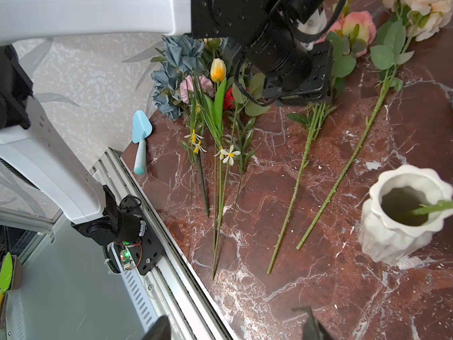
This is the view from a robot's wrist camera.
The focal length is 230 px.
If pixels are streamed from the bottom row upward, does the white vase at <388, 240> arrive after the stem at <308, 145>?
no
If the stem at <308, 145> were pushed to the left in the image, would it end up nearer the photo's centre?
yes
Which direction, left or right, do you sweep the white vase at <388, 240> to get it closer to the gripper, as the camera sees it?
left
